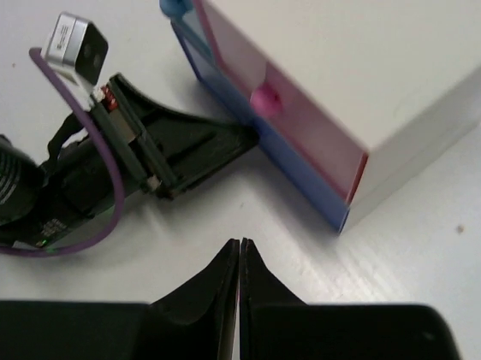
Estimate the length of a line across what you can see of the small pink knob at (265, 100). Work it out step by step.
Actual span ≈ 1.8 cm
Edges: (256, 89), (275, 113)
Span in pixels = √((275 - 256)² + (113 - 89)²) = 31 px
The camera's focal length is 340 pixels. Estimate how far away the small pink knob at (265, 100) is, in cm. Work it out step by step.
Depth = focal length · actual span / span in pixels = 340 · 1.8 / 31 = 19.7 cm
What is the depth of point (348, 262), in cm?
28.1
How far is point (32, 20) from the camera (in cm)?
43.5
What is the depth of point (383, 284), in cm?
27.1
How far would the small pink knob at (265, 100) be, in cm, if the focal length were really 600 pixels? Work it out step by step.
Depth = focal length · actual span / span in pixels = 600 · 1.8 / 31 = 34.8 cm
